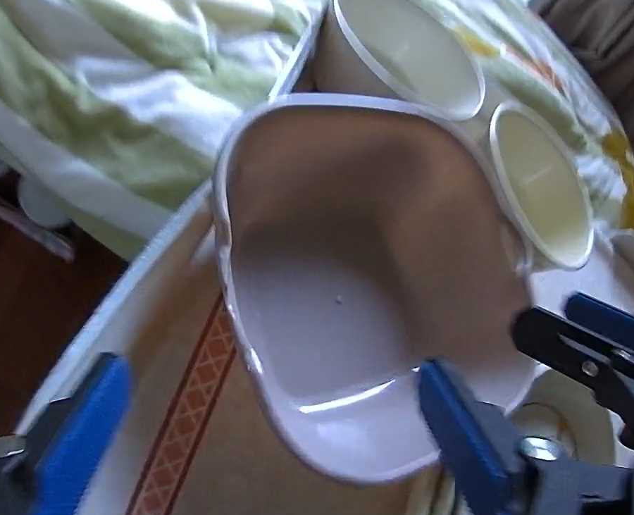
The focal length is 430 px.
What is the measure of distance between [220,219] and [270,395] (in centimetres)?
5.6

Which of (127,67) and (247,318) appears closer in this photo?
(247,318)

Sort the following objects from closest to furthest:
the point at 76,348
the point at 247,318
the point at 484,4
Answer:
the point at 76,348, the point at 247,318, the point at 484,4

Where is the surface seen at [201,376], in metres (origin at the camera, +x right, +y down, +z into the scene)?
(-0.048, 0.051, 0.175)

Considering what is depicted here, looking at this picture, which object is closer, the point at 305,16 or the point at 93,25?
the point at 93,25

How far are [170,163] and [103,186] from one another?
0.251 feet

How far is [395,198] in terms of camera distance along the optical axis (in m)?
0.23

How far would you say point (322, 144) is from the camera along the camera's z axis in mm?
189

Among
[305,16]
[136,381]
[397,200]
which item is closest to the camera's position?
[136,381]

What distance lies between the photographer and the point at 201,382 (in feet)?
0.57

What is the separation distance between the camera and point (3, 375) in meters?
0.66

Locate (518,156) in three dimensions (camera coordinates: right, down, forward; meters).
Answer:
(0.149, -0.072, 0.289)

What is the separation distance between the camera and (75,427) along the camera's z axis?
7.3cm

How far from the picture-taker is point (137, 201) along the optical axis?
43.3 centimetres

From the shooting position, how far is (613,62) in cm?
108.4

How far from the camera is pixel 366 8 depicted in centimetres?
25.4

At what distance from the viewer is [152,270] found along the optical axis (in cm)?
14.6

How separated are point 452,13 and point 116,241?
75.1 centimetres

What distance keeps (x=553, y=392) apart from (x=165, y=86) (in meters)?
0.45

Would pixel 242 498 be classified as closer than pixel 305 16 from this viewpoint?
Yes

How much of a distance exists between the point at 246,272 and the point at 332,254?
1.89 inches

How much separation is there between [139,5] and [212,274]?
378 mm

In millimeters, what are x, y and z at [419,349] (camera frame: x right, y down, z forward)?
(56, 49, 227)
